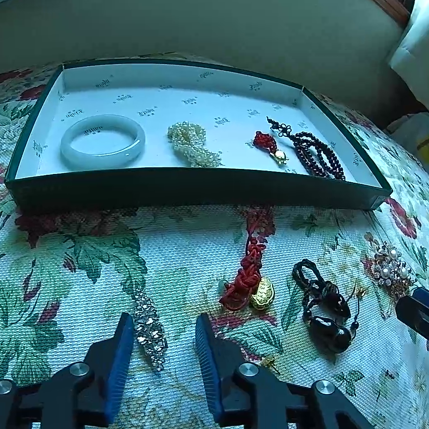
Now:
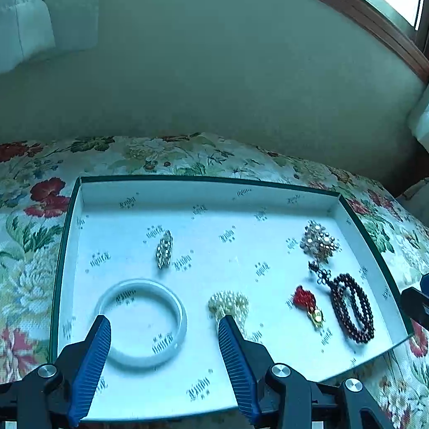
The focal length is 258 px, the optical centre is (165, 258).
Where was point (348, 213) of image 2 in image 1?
[312, 101]
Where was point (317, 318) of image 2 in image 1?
[279, 156]
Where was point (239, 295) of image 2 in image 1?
[197, 126]
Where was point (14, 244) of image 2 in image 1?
[3, 117]
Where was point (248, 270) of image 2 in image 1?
[207, 119]
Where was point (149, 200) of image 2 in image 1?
[121, 81]
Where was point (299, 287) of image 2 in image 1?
[258, 132]
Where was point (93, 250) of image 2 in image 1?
[69, 109]
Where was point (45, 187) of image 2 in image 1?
[34, 90]
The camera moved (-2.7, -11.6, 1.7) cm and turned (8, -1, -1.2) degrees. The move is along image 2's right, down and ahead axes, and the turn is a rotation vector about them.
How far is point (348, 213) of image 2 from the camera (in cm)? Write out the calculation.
Match in image 1: (312, 101)
Lens distortion: too large to triangulate
Depth by eye ≈ 27.0 cm
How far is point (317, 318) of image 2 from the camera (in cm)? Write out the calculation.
Match in image 1: (279, 156)
Lens distortion: too large to triangulate
Depth by eye ≈ 19.9 cm
